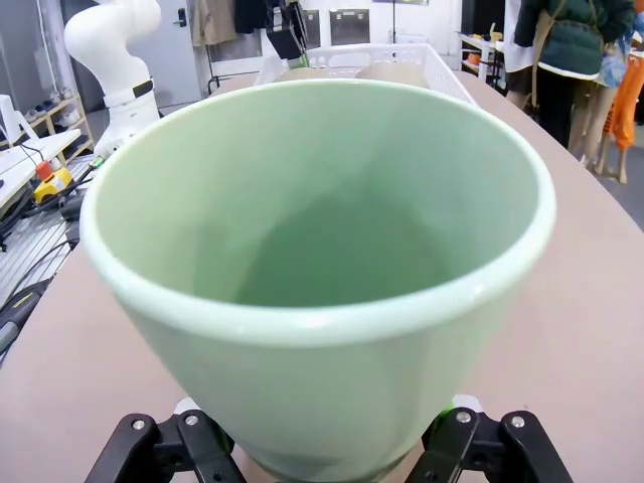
Pixel 565,69 or pixel 572,393, which one's closer? pixel 572,393
Work out how far pixel 624,152 is from the camera's viewpoint. Use centimeters. Number only. 187.1
What depth would a depth sensor at the camera report for pixel 527,330? Use centimeters. Number only. 21.3
What distance separates pixel 541,374 from the camera? Use centimeters. Number only. 18.7
Guess how far pixel 568,28 is from the lens. Use centimeters. Number only. 109.8
Depth to pixel 288,34, please. Use centimeters. Number only. 34.7
